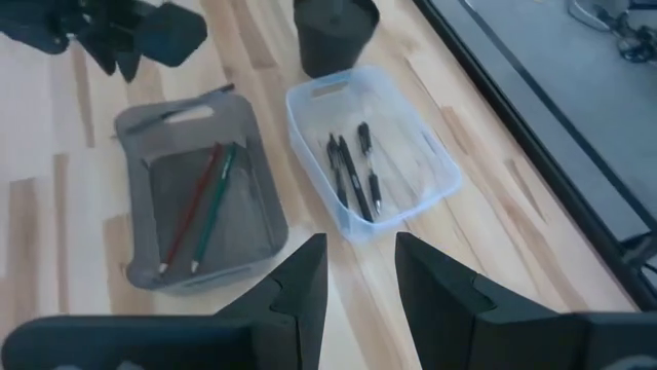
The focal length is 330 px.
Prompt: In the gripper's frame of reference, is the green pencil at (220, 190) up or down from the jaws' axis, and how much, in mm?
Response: down: 88 mm

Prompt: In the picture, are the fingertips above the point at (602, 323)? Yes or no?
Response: yes

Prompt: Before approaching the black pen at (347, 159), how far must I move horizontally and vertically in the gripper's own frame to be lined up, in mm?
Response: right: 12 mm / down: 66 mm

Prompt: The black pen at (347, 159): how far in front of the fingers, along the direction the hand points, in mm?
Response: 332 mm

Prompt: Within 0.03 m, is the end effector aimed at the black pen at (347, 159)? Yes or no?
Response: no

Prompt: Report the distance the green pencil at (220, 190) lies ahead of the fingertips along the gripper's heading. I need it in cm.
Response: 27.5 cm

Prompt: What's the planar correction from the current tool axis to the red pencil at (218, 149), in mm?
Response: left: 154 mm / down: 49 mm

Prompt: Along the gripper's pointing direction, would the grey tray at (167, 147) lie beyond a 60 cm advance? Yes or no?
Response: no

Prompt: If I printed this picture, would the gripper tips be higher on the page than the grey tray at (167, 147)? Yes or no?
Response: no

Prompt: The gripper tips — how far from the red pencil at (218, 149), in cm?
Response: 35.8 cm

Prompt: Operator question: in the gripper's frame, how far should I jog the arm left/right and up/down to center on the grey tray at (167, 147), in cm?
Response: left: 21.0 cm / down: 4.2 cm

